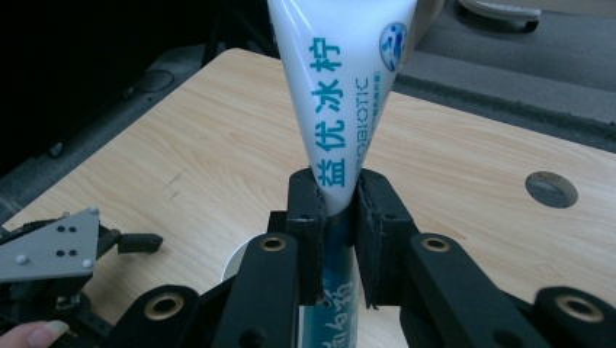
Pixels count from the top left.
how far away is the spot at x=105, y=93 from the camera in this shot
(in inches) Number only. Answer: 55.7
Tell me the distance from the viewpoint to the spot at x=413, y=245. (in inches) Number only. Answer: 2.7
Give the depth of the spot at x=459, y=199 relative to the camera. (in inches) Number only. Answer: 13.8
Find the depth of the spot at x=193, y=186. (in inches) Number only. Answer: 15.8
Checking: how far is the spot at x=397, y=286 from my camera right now? (in inches) Number only. Answer: 3.1
Quick one: depth of the spot at x=484, y=260? (in inches) Number only. Answer: 12.0
please estimate depth for the spot at x=363, y=79
(in inches) Number only. Answer: 2.9
